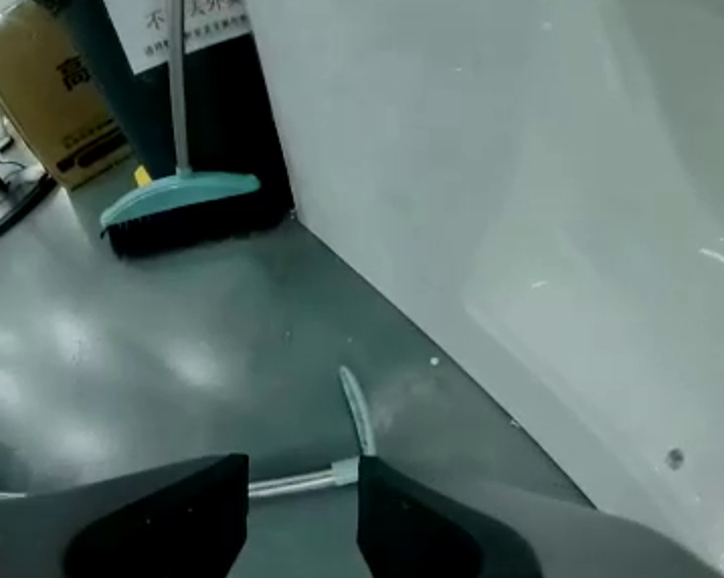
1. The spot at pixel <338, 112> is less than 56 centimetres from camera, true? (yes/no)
Yes
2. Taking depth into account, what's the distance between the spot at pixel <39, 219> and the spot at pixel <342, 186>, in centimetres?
77.4 centimetres
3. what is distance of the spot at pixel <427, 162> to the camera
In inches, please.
8.4 inches
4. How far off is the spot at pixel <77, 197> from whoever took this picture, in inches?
20.7 inches
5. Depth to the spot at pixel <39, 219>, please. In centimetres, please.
49.1 centimetres
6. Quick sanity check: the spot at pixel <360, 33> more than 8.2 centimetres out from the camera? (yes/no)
Yes
